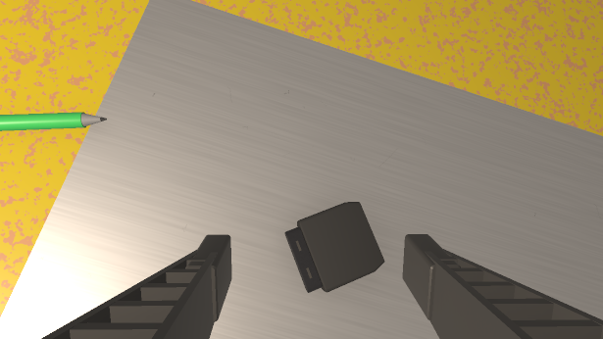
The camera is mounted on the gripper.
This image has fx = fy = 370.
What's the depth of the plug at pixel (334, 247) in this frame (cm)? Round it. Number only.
16

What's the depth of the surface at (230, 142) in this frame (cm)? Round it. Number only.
18

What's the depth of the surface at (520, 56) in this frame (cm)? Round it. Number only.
21

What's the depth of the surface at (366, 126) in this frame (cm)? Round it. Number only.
19

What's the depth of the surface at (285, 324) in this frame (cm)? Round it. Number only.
16

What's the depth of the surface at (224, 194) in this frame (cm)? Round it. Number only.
17

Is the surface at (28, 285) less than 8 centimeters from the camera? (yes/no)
No.

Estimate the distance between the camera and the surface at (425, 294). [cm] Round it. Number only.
12

